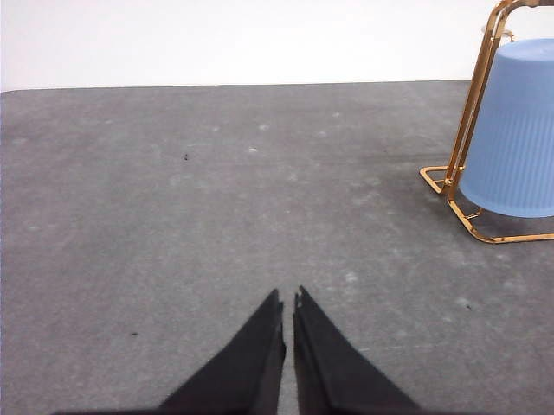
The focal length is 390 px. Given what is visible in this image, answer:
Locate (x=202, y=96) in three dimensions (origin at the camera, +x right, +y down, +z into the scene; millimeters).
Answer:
(-141, -181, 645)

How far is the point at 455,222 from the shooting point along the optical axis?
0.35 m

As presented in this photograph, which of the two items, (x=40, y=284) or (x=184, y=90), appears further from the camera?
(x=184, y=90)

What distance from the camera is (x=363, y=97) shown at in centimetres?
65.1

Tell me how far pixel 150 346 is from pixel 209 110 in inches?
16.60

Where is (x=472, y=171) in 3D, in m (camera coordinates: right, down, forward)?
(0.146, -0.028, 0.314)

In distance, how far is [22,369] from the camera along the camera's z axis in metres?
0.23

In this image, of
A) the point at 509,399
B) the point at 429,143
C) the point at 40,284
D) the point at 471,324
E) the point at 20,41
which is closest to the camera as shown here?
the point at 509,399

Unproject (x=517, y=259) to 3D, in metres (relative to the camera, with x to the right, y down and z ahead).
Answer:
(0.180, 0.042, 0.312)

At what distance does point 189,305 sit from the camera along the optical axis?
0.27 m

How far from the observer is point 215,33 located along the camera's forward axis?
650mm

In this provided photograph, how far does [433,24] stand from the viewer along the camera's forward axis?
67.4 centimetres

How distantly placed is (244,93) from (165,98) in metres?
0.13

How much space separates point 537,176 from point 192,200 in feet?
0.94

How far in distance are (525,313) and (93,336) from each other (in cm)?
28.2

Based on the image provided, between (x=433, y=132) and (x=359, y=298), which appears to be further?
(x=433, y=132)

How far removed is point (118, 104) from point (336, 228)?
1.444ft

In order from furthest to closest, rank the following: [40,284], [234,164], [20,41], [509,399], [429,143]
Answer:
1. [20,41]
2. [429,143]
3. [234,164]
4. [40,284]
5. [509,399]

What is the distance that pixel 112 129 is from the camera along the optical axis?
527 millimetres

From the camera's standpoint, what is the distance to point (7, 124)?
54.0 cm

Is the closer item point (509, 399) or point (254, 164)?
point (509, 399)

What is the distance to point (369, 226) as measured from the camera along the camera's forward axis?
0.35 m

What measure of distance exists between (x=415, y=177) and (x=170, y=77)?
467 mm
